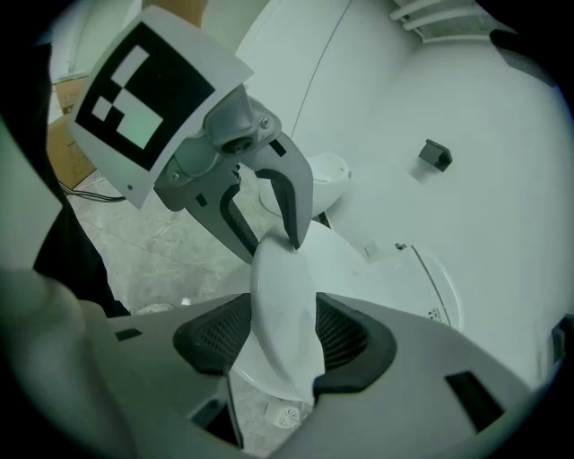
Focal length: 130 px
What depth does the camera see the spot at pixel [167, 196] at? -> The camera is 10 centimetres from the spot at pixel [167, 196].
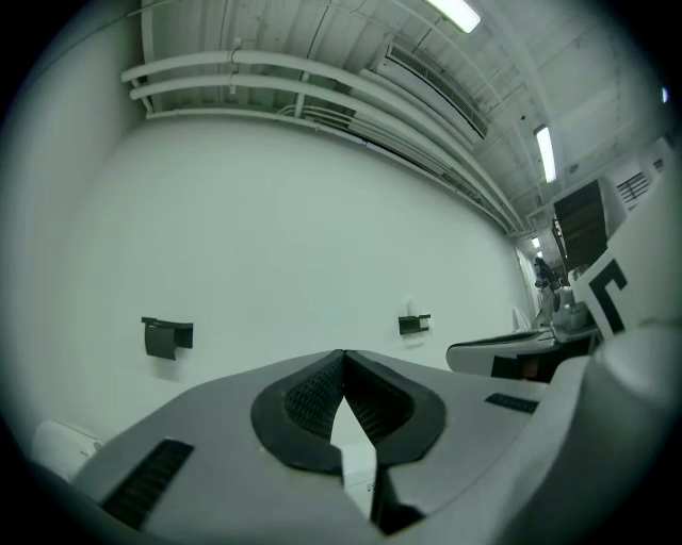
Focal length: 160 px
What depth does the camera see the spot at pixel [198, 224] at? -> The camera is 58 centimetres from the spot at pixel [198, 224].
